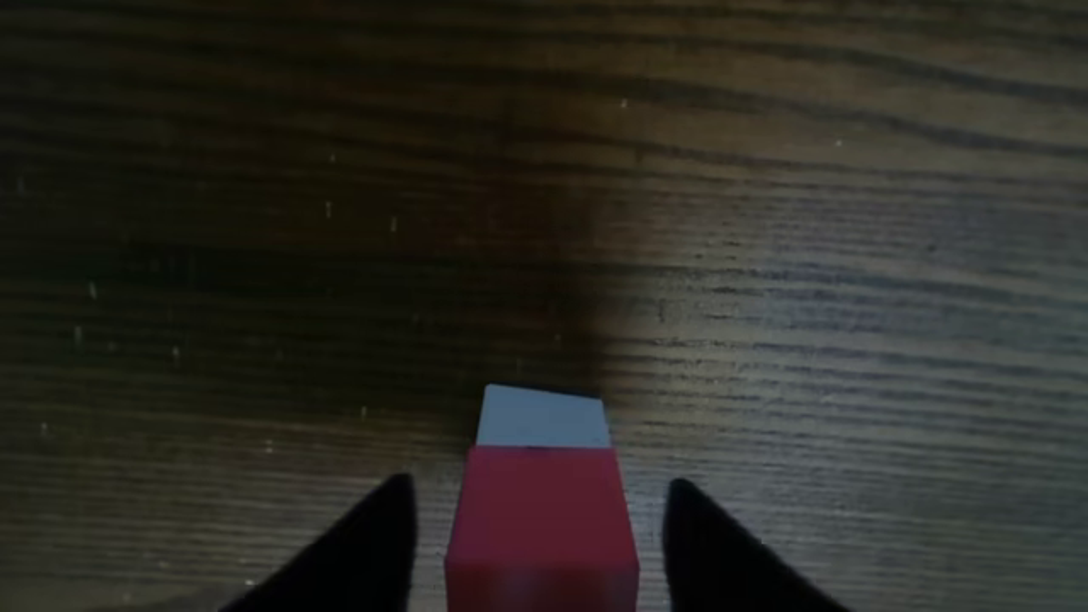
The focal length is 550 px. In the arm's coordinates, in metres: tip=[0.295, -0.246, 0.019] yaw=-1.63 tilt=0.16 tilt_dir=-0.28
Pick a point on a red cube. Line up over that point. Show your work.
Red cube: at (544, 531)
Going straight down, the gripper lands at: (533, 427)
Error right in the picture ≈ 0.001 m
Error up in the picture ≈ 0.010 m (measured in the arm's xy plane; from this camera angle, the point appears below the landing spot)
Picture right, in the arm's axes = (cos(yaw), sin(yaw)) = (cos(-1.63), sin(-1.63)) = (-0.059, -0.998)
Picture up, in the arm's axes = (-sin(yaw), cos(yaw)) = (0.998, -0.059)
Move = error right × picture right + error up × picture up = 0.001 × (-0.059, -0.998) + 0.010 × (0.998, -0.059) = (0.010, -0.002) m
Target = tip + move = (0.295, -0.246) + (0.010, -0.002) = (0.305, -0.248) m
Distance to move = √(0.010² + (-0.002)²) = 0.010 m
Lined up already (within 0.02 m)? 0.010 < 0.02, so yes
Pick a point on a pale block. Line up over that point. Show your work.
Pale block: at (544, 417)
Going straight down, the gripper lands at: (533, 427)
Error right in the picture ≈ 0.003 m
Error up in the picture ≈ 0.008 m
Picture right, in the arm's axes = (cos(yaw), sin(yaw)) = (cos(-1.63), sin(-1.63)) = (-0.059, -0.998)
Picture up, in the arm's axes = (-sin(yaw), cos(yaw)) = (0.998, -0.059)
Move = error right × picture right + error up × picture up = 0.003 × (-0.059, -0.998) + 0.008 × (0.998, -0.059) = (0.008, -0.003) m
Target = tip + move = (0.295, -0.246) + (0.008, -0.003) = (0.303, -0.249) m
Distance to move = √(0.008² + (-0.003)²) = 0.009 m
Lined up already (within 0.02 m)? 0.009 < 0.02, so yes
